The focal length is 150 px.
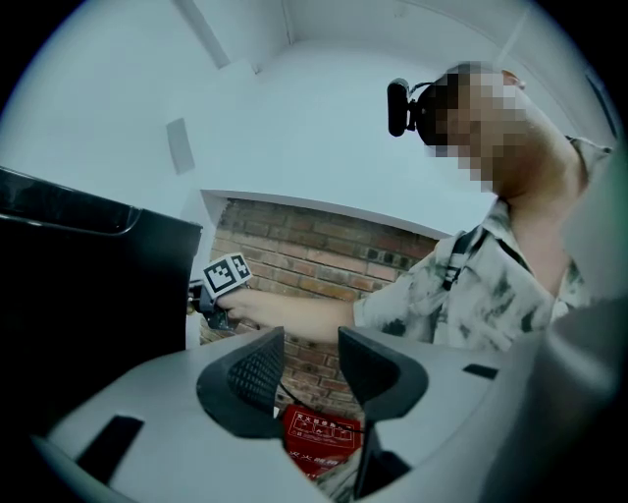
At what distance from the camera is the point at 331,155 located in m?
0.453

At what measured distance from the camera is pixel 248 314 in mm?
283

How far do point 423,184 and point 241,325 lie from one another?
92.3 cm

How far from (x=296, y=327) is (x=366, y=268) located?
38.4cm

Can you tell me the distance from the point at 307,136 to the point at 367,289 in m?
0.631

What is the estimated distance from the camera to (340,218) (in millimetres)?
588

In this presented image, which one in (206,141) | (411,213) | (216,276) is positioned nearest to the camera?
(216,276)

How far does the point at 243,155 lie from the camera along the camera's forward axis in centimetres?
49.6

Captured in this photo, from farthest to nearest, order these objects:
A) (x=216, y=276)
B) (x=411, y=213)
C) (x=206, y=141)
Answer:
(x=206, y=141)
(x=411, y=213)
(x=216, y=276)

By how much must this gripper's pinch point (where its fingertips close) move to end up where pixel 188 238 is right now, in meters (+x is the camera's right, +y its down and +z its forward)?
(-0.123, -0.067, 0.003)

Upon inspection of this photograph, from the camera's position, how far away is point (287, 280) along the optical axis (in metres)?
0.596

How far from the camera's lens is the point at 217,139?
50.7cm

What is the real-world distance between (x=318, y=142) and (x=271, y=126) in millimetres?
237

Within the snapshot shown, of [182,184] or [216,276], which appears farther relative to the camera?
[182,184]

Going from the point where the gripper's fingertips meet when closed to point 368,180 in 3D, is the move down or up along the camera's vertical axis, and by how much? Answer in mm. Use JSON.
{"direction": "up", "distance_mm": 288}

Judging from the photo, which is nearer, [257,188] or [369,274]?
[257,188]

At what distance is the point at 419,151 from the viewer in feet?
1.361

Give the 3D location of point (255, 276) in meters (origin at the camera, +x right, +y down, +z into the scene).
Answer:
(-0.251, 0.102, 0.615)

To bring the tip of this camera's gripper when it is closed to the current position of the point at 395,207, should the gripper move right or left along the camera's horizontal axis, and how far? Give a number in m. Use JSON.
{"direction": "right", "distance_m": 0.249}

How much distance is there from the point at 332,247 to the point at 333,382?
59.7 cm

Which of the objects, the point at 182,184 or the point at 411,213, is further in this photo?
the point at 182,184

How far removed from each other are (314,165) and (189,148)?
1.714ft

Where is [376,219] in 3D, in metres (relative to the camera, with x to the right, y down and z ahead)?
(0.215, -0.115, 0.478)

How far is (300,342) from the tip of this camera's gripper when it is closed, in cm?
56.0

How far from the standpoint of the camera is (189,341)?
573mm

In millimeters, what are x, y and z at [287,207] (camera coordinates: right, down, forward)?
(-110, -196, 620)

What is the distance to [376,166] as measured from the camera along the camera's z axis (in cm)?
43.2
